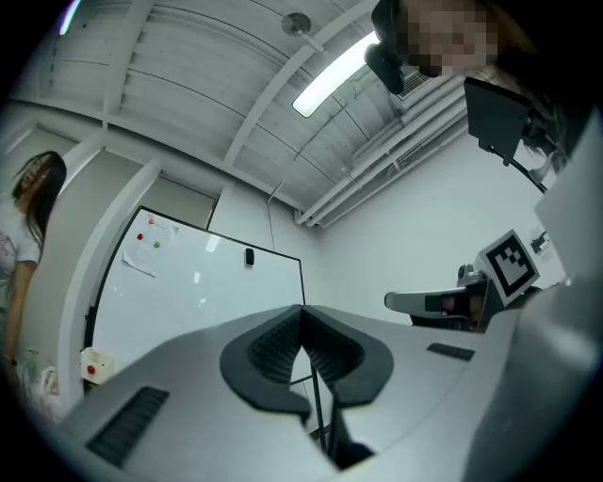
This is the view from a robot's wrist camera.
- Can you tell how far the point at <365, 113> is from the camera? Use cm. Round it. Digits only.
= 120
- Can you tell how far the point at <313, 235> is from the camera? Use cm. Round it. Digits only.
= 227
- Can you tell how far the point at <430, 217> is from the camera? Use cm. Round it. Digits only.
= 124
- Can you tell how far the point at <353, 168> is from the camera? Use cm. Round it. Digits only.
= 147
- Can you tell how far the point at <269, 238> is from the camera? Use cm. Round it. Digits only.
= 158
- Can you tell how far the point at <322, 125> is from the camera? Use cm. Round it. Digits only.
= 132
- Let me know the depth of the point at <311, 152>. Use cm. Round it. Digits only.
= 160
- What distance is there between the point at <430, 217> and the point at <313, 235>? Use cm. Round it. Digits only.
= 161
